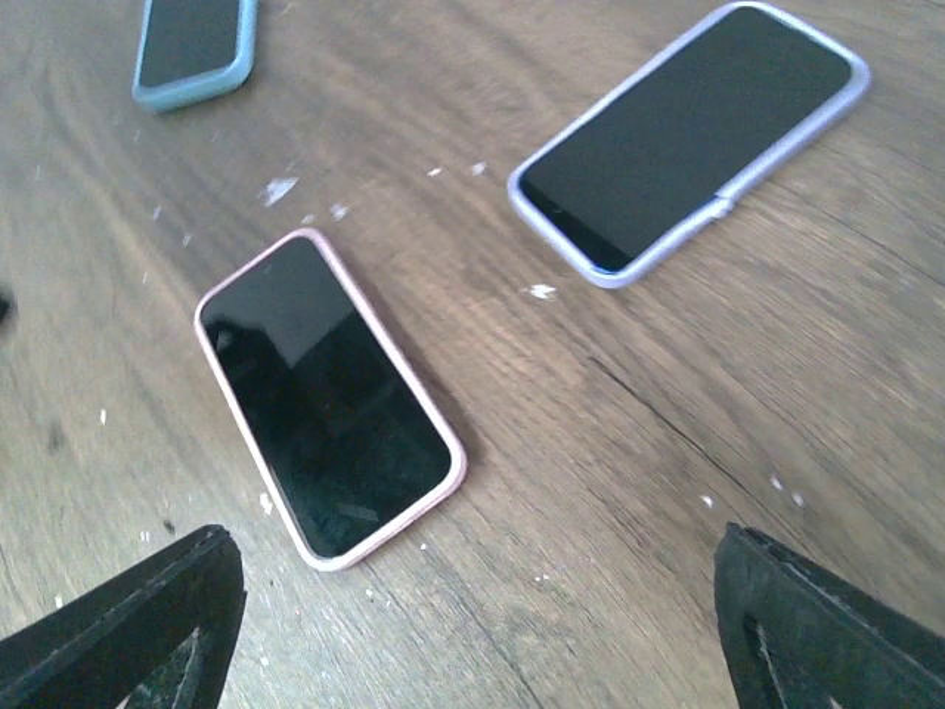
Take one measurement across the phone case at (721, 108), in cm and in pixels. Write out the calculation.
Actual size: about 15.6 cm
Endpoints: (552, 247), (816, 31)
Apparent size = sqrt((816 - 552)^2 + (247 - 31)^2) = 341 px
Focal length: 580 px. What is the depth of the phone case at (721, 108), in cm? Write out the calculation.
Depth = focal length * actual size / apparent size = 580 * 15.6 / 341 = 26.5 cm
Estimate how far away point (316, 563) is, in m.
0.22
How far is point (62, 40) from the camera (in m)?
0.41
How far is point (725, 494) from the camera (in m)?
0.21
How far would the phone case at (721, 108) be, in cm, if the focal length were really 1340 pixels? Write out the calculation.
Depth = focal length * actual size / apparent size = 1340 * 15.6 / 341 = 61.3 cm
